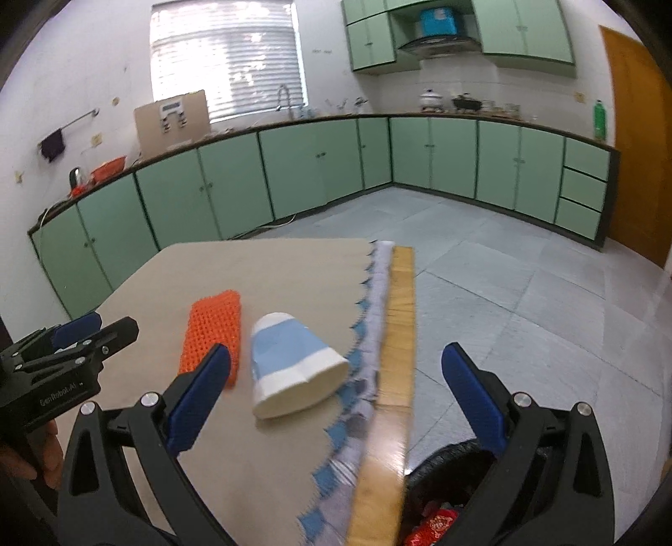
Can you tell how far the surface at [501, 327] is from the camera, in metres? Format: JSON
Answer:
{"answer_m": 0.824}
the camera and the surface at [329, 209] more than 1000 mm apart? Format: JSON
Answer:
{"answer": true}
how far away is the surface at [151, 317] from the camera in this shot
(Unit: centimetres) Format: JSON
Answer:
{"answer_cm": 30.3}
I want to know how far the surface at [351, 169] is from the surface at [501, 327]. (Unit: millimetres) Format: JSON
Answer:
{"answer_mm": 1769}
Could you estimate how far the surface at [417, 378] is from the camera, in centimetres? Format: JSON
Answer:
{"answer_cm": 72.5}
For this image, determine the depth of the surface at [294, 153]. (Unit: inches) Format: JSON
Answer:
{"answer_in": 67.8}
